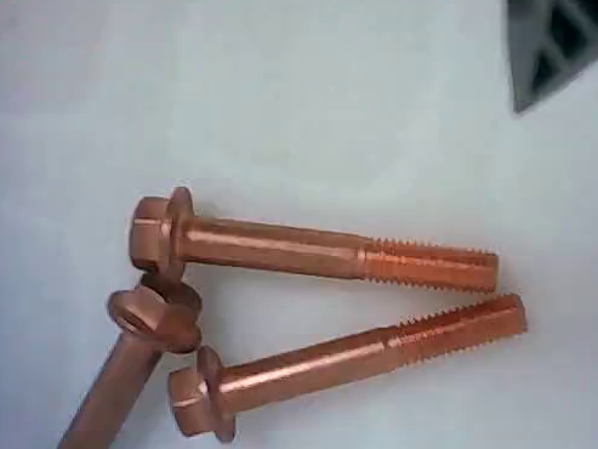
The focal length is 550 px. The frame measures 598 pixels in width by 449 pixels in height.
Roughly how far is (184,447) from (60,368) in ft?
0.199

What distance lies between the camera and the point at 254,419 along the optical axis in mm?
234

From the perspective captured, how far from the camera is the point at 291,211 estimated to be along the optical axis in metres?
0.239

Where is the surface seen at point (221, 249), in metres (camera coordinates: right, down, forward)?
(-0.028, 0.009, 0.203)

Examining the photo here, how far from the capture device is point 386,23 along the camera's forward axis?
0.243m

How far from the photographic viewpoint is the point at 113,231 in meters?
0.233

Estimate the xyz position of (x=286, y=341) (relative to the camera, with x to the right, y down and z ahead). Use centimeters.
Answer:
(-0.5, 4.9, 23.5)

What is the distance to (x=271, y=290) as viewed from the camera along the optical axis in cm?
23.5

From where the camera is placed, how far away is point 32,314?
0.755 feet

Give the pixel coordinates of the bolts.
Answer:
(313, 371)

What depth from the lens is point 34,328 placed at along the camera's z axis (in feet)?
0.754

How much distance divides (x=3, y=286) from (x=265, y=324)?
0.108 m

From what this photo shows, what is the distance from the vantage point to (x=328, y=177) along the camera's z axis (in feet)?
0.788

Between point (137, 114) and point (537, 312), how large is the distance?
0.192m
